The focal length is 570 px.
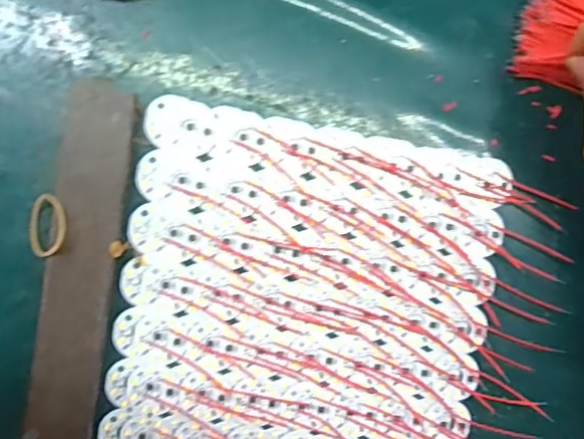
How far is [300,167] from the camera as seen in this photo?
34.3cm

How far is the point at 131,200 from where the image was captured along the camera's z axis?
1.083 ft

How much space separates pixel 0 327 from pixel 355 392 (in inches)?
8.38

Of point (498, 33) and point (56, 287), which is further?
point (498, 33)

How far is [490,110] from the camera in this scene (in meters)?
0.363

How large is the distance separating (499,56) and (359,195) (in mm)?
122

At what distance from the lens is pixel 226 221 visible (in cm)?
33.7

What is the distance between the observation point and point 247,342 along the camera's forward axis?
1.104 feet

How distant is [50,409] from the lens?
1.007 ft

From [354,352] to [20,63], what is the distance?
254mm

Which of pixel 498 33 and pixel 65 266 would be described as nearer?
pixel 65 266

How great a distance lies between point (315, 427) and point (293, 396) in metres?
0.024

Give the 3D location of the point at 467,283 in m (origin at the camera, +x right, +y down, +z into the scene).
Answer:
(0.110, 0.042, 0.354)

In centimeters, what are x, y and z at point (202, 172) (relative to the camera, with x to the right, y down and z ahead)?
(-5.2, -2.6, 33.6)

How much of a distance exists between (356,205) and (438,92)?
8.6 centimetres

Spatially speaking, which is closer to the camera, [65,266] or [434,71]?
[65,266]

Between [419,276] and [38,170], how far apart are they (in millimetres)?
234

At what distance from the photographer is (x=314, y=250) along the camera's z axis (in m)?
0.344

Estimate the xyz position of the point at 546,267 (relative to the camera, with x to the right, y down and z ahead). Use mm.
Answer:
(163, 32, 363)

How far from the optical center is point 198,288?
33.5 cm

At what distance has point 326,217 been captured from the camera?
34.4 centimetres
